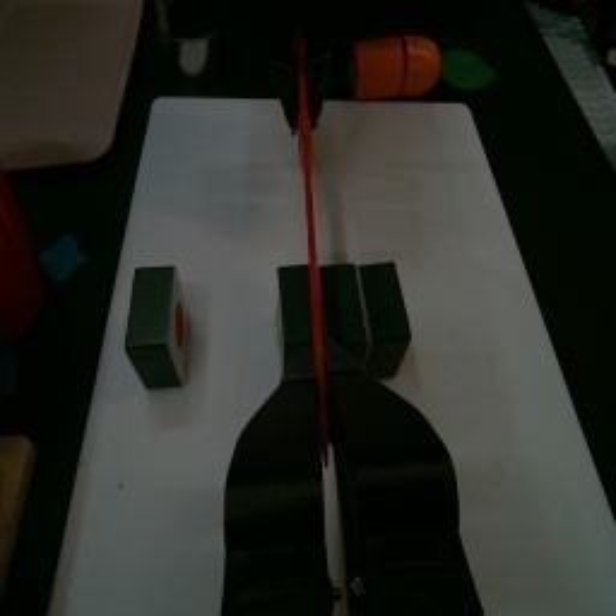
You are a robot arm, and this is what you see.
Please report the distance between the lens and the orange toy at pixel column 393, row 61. The depth is 304mm.
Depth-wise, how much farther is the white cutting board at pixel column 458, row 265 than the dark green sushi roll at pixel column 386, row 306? Something like 64mm.
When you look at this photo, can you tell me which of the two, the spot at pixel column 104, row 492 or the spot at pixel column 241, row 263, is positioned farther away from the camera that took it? The spot at pixel column 241, row 263 is the more distant one.
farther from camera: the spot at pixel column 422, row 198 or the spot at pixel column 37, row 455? The spot at pixel column 422, row 198 is further away.
